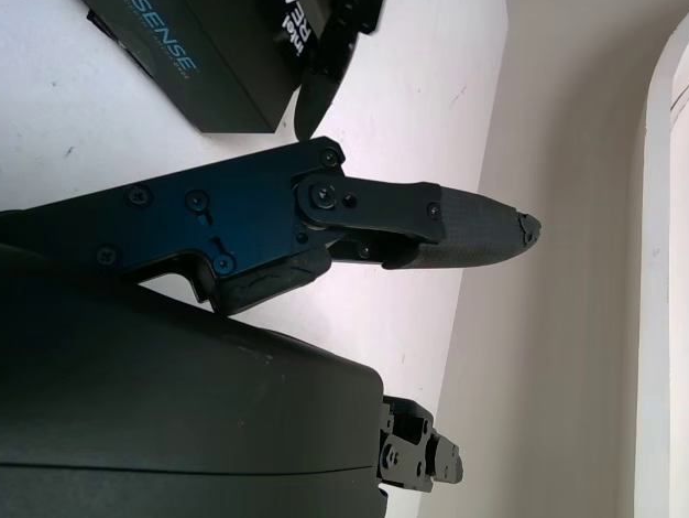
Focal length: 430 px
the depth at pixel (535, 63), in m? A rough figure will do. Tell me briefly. From the lens, pixel (535, 63) is about 1.00 m away.
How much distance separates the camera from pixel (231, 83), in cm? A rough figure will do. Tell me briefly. The distance from the camera to pixel (231, 83) is 16 cm.
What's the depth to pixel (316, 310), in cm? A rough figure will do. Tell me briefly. In this image, the depth of pixel (316, 310) is roughly 31 cm.
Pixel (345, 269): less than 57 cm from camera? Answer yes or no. yes
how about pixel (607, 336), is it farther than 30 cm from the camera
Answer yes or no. yes
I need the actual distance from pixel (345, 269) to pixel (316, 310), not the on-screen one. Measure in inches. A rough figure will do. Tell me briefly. The estimated distance from pixel (316, 310) to pixel (345, 269) is 2 in.
